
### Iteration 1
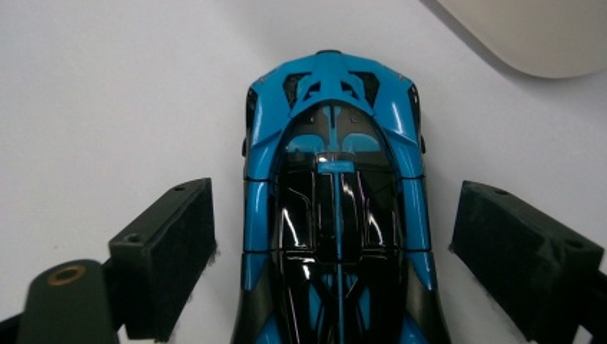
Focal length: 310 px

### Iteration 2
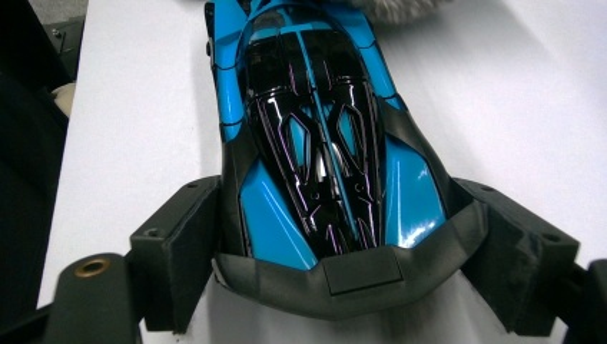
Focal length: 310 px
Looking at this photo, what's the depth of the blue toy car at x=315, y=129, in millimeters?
81 millimeters or so.
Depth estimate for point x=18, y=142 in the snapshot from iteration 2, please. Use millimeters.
Looks like 209 millimeters.
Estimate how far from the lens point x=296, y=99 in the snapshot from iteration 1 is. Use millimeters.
About 122 millimeters.
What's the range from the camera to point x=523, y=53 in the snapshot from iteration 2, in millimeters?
About 145 millimeters.
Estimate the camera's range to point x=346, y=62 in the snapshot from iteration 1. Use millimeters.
Approximately 131 millimeters.
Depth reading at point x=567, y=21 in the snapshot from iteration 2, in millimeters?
Roughly 154 millimeters from the viewpoint.
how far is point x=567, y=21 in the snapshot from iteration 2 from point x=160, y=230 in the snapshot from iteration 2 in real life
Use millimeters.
Close to 203 millimeters.
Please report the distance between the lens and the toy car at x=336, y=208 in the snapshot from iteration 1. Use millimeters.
I'd estimate 100 millimeters.
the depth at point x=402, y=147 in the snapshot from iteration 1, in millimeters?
113 millimeters.
